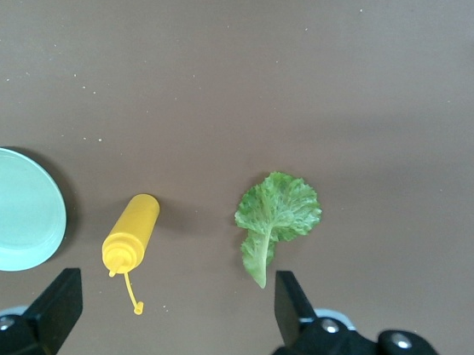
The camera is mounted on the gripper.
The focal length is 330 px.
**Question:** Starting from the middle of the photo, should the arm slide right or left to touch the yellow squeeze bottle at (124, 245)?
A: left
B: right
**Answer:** A

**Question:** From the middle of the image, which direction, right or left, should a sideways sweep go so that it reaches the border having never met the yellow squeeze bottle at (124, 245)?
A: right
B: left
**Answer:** A

